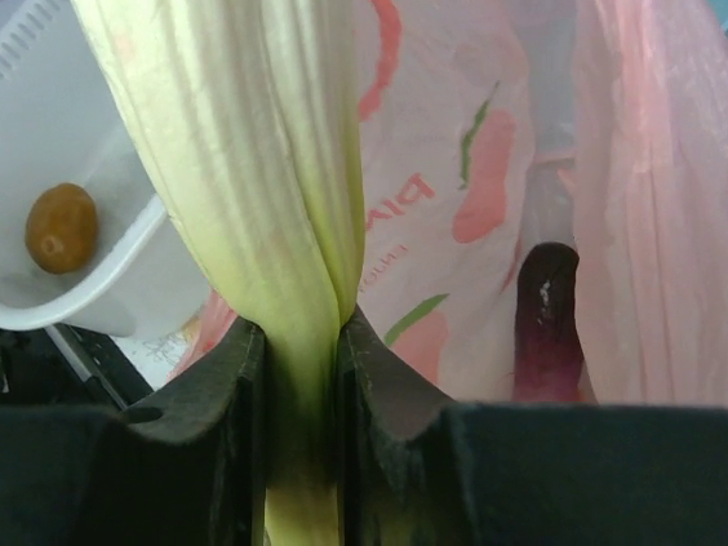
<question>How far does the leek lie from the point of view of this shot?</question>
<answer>The leek sits about 82 mm away.</answer>
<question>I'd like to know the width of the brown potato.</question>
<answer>My estimate is 64 mm.</answer>
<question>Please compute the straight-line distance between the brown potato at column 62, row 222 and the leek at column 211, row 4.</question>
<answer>The distance is about 487 mm.</answer>
